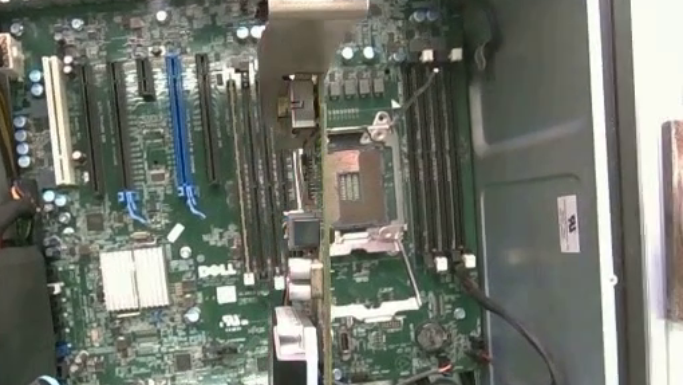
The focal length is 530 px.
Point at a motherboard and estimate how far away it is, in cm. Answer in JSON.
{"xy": [143, 144], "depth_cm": 36.9}
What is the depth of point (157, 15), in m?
0.36
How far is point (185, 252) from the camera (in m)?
0.37
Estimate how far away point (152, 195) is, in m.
0.37
